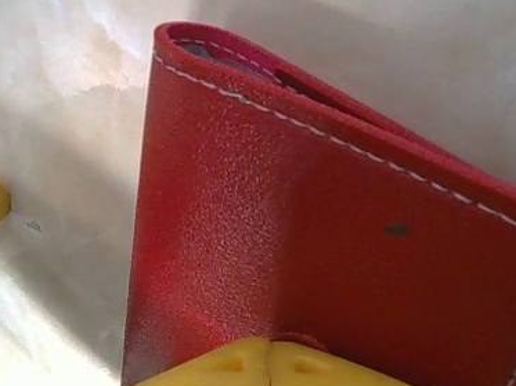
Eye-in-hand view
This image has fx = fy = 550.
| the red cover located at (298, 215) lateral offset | right: 0.3 cm |
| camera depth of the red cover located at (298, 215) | 7.4 cm |
